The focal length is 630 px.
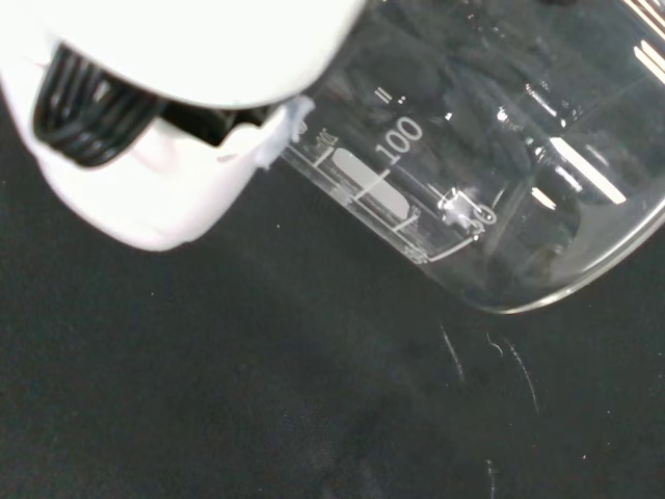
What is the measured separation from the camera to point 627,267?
1.021ft

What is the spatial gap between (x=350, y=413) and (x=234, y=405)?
48 millimetres

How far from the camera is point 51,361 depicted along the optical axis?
0.225 metres

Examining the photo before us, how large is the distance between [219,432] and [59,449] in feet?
0.182

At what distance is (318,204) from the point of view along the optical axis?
264 millimetres

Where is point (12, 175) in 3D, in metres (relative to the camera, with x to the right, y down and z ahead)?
(-0.114, -0.027, 0.227)

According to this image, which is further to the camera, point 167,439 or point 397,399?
point 397,399

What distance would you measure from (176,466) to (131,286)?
6.8 centimetres

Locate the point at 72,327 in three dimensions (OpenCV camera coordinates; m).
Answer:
(-0.094, 0.028, 0.229)

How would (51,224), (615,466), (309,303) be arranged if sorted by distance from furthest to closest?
(615,466) → (309,303) → (51,224)

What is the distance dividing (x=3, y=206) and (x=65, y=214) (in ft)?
0.066

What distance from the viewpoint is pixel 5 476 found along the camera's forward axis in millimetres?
217

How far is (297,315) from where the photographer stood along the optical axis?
10.08 inches

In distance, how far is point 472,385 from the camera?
10.97 inches

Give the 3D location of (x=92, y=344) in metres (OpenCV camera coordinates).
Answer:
(-0.087, 0.034, 0.230)

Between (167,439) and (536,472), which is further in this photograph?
(536,472)

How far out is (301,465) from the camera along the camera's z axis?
251mm

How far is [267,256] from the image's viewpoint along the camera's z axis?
25.4 centimetres

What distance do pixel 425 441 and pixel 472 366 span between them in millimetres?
38

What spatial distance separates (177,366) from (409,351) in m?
0.096

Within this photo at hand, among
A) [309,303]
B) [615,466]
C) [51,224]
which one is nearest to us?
[51,224]

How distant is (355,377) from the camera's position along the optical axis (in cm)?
26.2

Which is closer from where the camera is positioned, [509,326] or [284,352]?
[284,352]
